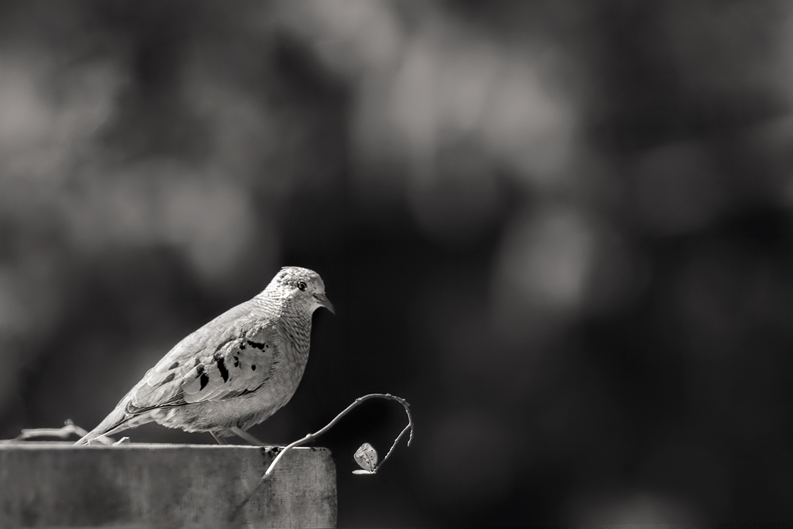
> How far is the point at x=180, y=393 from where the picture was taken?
0.627 meters.
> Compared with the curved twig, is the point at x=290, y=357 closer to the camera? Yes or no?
No.
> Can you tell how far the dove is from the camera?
0.638 meters.
